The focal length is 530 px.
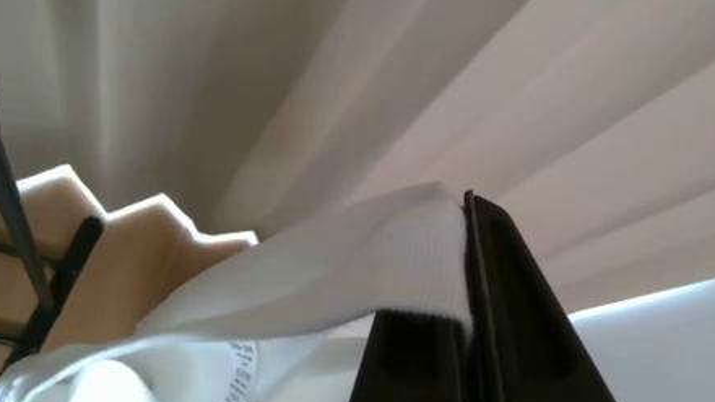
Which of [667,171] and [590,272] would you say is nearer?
[667,171]

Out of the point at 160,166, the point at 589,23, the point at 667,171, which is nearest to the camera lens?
the point at 589,23

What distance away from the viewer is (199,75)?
810 millimetres

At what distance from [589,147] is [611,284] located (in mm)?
404

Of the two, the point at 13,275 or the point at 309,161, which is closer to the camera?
the point at 309,161

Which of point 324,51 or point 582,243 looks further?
point 582,243

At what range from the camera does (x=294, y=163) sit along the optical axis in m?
0.920

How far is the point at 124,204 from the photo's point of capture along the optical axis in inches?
47.39

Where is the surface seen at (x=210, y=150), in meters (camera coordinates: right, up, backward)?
(-0.258, 0.087, -0.973)

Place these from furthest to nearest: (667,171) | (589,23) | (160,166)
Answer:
(160,166)
(667,171)
(589,23)

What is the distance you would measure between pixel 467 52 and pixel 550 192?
0.927 feet

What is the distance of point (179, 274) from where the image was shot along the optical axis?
1231 mm

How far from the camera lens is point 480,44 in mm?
582

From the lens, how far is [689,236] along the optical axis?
29.74 inches

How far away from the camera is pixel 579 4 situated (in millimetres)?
501

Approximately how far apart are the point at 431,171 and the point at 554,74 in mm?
271

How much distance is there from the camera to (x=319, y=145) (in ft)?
2.798

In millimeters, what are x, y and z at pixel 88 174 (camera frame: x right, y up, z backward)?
(-538, 50, -1129)

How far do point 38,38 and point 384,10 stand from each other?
0.552 meters

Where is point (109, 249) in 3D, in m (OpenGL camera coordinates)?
(-0.533, -0.107, -1.198)

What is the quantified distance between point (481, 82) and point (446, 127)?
0.104m

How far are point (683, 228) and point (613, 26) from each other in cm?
39.3

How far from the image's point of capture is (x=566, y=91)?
0.599 m
